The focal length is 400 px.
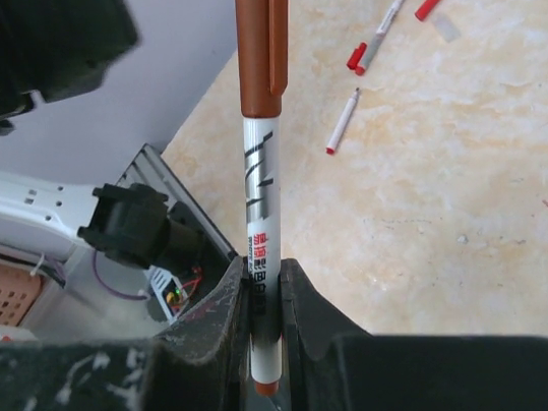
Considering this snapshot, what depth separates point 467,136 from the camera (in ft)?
1.203

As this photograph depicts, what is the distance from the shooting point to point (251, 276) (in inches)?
4.78

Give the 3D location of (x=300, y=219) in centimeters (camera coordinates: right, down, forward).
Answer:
(3.0, 1.6, 45.4)

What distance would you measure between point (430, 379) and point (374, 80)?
47.3 centimetres

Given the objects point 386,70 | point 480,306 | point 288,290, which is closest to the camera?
point 288,290

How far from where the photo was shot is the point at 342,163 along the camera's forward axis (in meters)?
0.447

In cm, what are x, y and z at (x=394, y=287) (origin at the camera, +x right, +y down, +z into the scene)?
(10.9, 7.4, 35.4)

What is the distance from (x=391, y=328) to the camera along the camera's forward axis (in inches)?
13.43

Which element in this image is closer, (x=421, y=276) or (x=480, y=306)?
(x=480, y=306)

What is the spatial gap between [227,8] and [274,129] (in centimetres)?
69.1

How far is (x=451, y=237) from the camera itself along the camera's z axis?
339 mm

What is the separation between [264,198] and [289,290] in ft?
0.089

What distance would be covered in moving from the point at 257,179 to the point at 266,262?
0.085ft

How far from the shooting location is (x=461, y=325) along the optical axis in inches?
12.14

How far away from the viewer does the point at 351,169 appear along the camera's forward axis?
0.436 meters

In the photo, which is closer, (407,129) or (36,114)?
(407,129)

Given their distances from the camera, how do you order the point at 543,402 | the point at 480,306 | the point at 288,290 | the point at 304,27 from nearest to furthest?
1. the point at 543,402
2. the point at 288,290
3. the point at 480,306
4. the point at 304,27

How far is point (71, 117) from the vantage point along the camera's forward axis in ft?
2.184

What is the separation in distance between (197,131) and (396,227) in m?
0.402

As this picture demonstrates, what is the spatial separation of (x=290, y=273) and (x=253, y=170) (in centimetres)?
4.0

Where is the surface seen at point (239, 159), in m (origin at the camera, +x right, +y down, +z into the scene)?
(-0.049, -0.065, 0.566)

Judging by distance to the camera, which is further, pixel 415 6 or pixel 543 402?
pixel 415 6

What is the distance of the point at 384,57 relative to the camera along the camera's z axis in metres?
0.469
